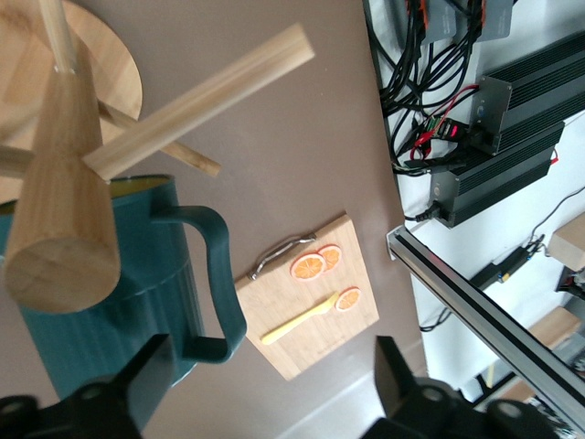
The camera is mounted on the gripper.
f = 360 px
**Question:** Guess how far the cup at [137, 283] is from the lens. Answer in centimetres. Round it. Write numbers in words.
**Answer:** Fifteen centimetres

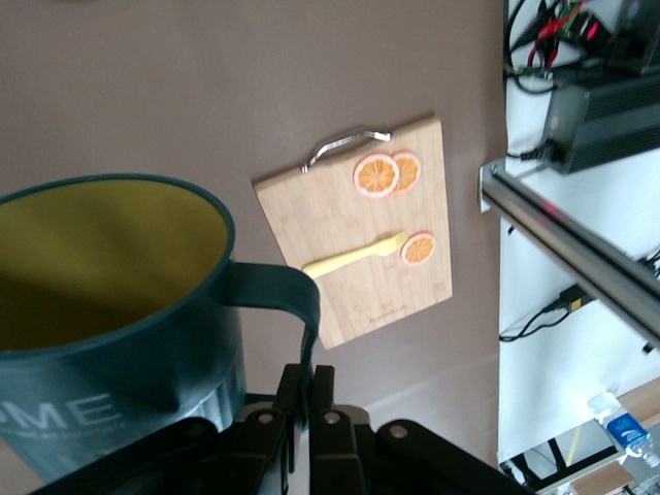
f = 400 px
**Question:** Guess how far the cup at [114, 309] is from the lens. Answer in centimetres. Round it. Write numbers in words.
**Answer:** Sixteen centimetres

